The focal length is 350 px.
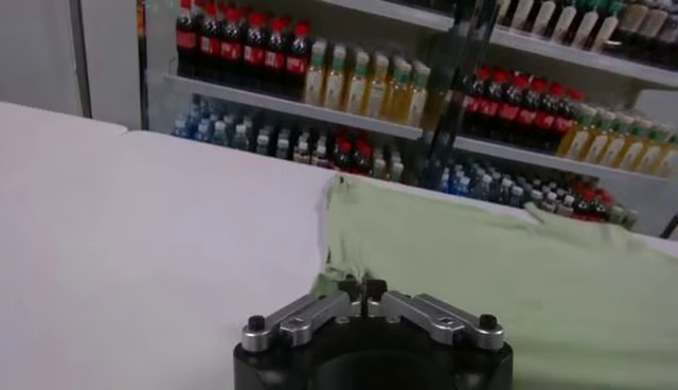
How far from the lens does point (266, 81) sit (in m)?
1.185

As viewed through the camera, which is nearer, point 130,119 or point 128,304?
point 128,304

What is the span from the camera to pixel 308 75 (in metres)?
1.169

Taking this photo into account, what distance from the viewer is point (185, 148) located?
19.86 inches

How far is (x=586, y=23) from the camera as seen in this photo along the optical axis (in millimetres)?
1140

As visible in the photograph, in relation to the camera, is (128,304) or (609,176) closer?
(128,304)

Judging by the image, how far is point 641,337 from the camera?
0.360 metres

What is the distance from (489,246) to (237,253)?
0.316m

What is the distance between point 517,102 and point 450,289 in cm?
109.5

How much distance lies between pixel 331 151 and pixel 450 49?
1.739 ft

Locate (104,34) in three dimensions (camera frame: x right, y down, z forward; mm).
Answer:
(-1116, -789, 1645)

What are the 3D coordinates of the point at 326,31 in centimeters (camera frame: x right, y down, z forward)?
(-4.9, -67.2, 138.2)

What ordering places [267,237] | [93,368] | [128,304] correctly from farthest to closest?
1. [267,237]
2. [128,304]
3. [93,368]

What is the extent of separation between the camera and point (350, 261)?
1.181ft

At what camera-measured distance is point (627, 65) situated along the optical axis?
114.7 centimetres

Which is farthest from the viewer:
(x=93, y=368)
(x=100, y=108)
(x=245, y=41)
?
(x=100, y=108)

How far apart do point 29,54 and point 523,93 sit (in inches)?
88.66

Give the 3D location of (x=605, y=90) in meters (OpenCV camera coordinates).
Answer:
(1.171, -0.483, 1.521)

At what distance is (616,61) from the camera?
114.5cm

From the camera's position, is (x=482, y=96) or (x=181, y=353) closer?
(x=181, y=353)

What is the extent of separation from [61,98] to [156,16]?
108.1 cm

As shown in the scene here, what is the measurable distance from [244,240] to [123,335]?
0.452ft

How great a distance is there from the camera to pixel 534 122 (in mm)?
1247
